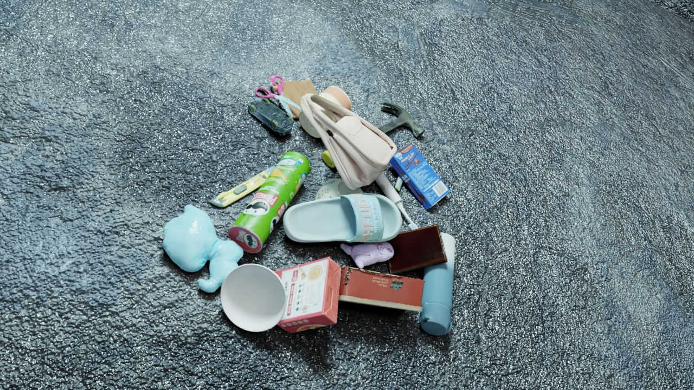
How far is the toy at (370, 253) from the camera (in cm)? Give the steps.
Opposite edges: (343, 251), (393, 249)
Physical size across the line of sight ≈ 10.5 cm
Size in pixels = √((393 − 343)² + (251 − 249)²) = 50 px
Focal length ≈ 500 px
Depth = focal length × physical size / size in pixels = 500 × 10.5 / 50 = 105.0 cm
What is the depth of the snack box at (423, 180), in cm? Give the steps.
Opposite edges: (398, 150), (438, 201)
Physical size across the line of sight ≈ 15.8 cm
Size in pixels = √((438 − 398)² + (201 − 150)²) = 65 px
Depth = focal length × physical size / size in pixels = 500 × 15.8 / 65 = 121.5 cm
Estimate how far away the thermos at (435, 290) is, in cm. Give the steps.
Opposite edges: (441, 232), (436, 335)
Physical size across the line of sight ≈ 21.6 cm
Size in pixels = √((441 − 436)² + (335 − 232)²) = 103 px
Depth = focal length × physical size / size in pixels = 500 × 21.6 / 103 = 104.9 cm
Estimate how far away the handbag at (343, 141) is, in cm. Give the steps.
Opposite edges: (315, 94), (368, 185)
Physical size across the line of sight ≈ 22.5 cm
Size in pixels = √((368 − 315)² + (185 − 94)²) = 105 px
Depth = focal length × physical size / size in pixels = 500 × 22.5 / 105 = 107.1 cm
